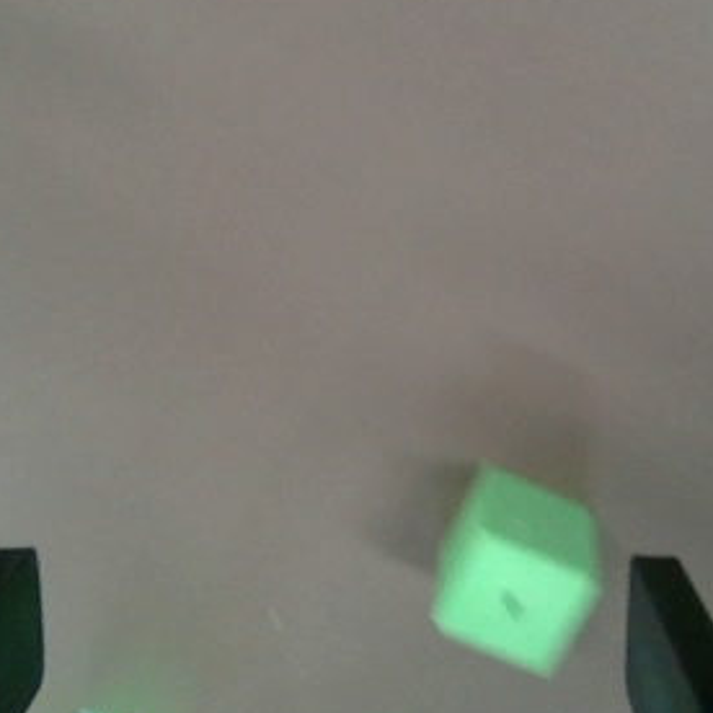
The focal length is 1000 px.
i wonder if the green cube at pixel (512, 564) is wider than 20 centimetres no
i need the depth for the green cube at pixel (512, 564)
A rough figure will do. 48 centimetres
